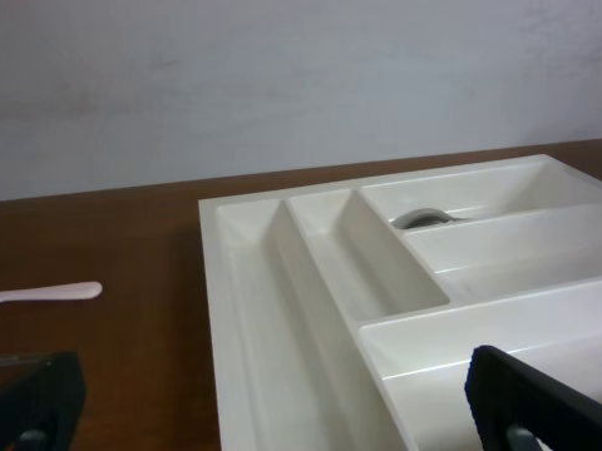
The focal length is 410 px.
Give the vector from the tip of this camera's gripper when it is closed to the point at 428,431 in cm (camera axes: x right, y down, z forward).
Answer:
(8.5, 9.5, 16.2)

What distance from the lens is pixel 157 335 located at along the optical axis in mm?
335

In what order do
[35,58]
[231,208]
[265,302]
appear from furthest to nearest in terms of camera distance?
[35,58] > [231,208] > [265,302]

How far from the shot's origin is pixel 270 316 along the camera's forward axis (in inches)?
13.91

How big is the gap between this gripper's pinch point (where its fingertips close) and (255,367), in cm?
22.5

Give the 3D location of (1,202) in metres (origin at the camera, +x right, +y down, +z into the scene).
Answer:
(-0.429, -0.033, 0.556)

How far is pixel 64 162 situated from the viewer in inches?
21.69

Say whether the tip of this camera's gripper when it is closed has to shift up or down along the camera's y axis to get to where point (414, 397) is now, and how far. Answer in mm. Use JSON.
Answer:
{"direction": "down", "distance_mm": 83}

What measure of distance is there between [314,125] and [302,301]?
0.328m

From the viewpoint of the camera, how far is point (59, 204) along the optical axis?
54.9 cm

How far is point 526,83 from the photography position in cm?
64.8

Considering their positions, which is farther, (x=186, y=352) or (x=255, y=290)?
(x=255, y=290)

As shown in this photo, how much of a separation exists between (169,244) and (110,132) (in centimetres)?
21.0

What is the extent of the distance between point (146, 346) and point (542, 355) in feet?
1.004

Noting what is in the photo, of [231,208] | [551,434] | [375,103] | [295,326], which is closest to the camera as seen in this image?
[551,434]

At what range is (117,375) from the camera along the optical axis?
0.300 meters

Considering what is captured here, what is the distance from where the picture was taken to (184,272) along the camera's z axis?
0.410 m

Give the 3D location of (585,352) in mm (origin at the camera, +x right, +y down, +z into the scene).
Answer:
(211, 95, 312)

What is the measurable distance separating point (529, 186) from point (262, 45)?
0.384 m

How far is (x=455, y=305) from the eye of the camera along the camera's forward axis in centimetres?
29.0

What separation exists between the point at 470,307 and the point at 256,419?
0.165 meters

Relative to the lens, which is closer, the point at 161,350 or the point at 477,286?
the point at 161,350

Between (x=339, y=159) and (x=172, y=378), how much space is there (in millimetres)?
434

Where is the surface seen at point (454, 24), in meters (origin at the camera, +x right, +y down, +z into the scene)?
(0.216, -0.284, 0.584)

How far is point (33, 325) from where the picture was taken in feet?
1.132

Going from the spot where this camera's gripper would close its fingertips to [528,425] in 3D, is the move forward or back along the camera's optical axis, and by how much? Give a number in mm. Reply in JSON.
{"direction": "back", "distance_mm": 18}

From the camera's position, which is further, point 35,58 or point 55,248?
point 35,58
